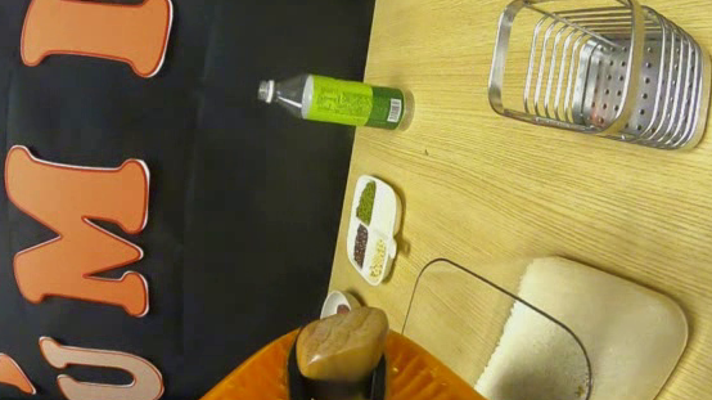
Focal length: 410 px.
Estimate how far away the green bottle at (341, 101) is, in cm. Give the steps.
True size ≈ 20.7 cm
Edge pixels: (260, 88), (407, 112)
Apparent size = sqrt((407 - 260)^2 + (112 - 88)^2) = 149 px
Distance = focal length * true size / apparent size = 410 * 20.7 / 149 = 57.0 cm
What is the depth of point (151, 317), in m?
0.772
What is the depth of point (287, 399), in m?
0.086
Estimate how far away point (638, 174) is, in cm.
22.1
